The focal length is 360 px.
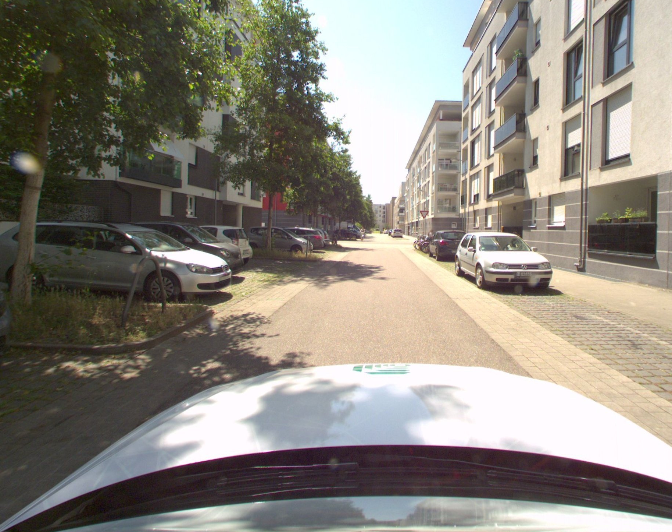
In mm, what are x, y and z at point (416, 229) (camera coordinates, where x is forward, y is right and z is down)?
(67961, 16012, -7094)

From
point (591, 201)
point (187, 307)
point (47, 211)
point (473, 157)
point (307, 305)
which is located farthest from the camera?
point (473, 157)

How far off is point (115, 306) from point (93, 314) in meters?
0.56

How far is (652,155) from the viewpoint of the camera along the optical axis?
27.8ft

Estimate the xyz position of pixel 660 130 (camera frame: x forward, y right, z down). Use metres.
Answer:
(8.14, 8.53, -3.48)

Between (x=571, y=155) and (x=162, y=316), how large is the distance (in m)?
14.9

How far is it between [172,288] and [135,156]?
326 centimetres

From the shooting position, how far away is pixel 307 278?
441 inches

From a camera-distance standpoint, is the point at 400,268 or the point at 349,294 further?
the point at 400,268

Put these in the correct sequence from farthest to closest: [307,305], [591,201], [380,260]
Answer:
1. [380,260]
2. [591,201]
3. [307,305]

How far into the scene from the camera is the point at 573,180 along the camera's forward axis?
12351 millimetres

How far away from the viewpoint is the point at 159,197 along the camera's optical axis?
59.7ft

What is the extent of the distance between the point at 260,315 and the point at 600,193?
39.5 feet

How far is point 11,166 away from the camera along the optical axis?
479 inches

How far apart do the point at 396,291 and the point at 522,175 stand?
15326mm

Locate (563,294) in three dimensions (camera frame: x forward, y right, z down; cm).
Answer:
(773, 525, 65)

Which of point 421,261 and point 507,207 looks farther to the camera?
point 507,207

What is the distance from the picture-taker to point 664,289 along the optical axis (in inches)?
311

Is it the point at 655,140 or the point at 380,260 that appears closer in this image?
the point at 655,140

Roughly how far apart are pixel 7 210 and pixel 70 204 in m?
2.21

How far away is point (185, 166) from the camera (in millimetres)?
20113

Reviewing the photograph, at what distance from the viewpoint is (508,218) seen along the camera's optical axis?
2009 cm

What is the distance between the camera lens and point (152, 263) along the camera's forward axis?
24.0ft
